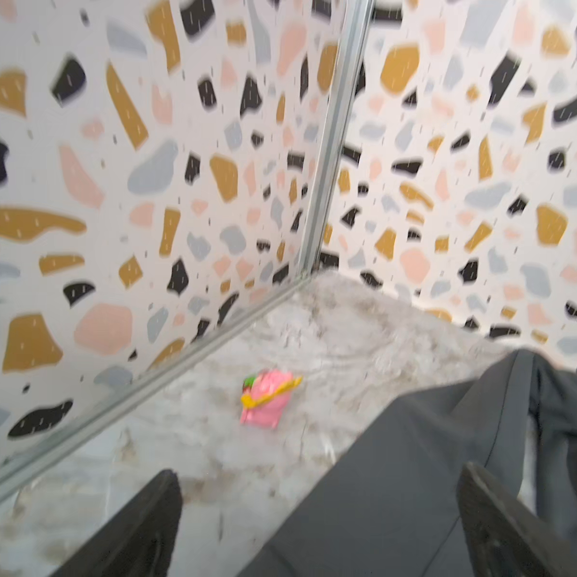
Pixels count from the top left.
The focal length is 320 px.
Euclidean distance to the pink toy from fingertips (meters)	0.181
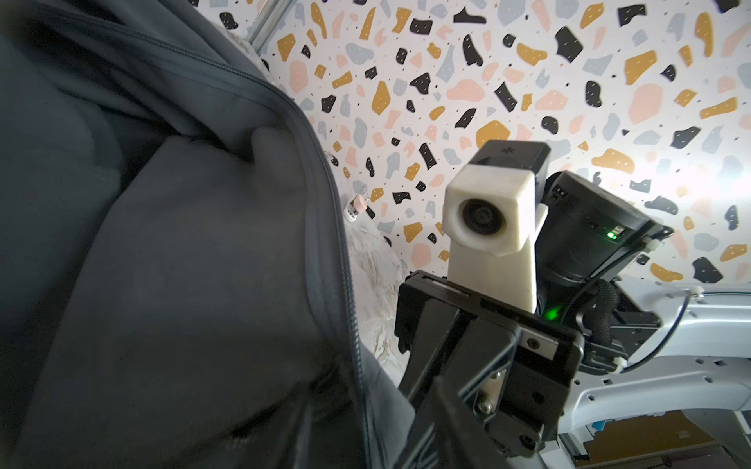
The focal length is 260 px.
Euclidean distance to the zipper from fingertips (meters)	0.216
